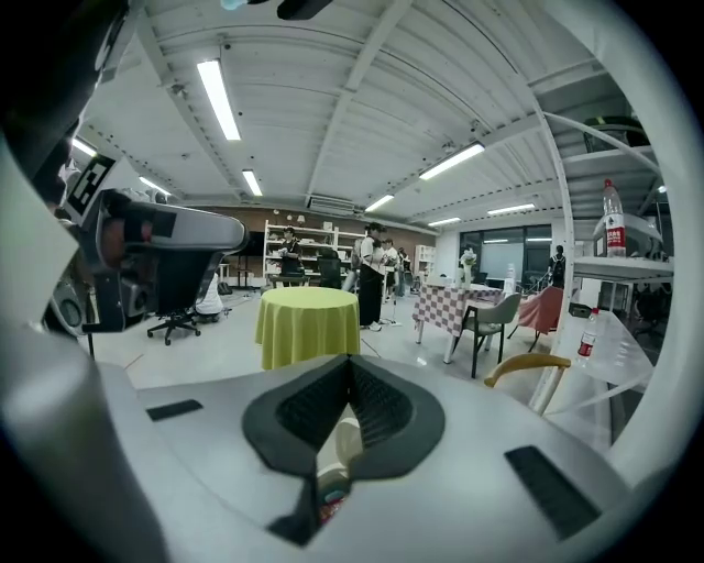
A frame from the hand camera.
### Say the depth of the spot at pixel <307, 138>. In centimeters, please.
Somewhere near 215 centimeters.

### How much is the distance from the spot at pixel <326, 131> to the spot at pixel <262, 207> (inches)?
Best guess: 130 inches.

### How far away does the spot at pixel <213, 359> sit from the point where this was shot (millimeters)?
Close to 1229 millimeters.

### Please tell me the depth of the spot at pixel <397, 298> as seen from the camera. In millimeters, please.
Around 4717 millimeters.

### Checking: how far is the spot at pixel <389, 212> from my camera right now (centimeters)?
I'd say 526 centimeters.

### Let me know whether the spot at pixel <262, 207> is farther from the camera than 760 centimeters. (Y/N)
N

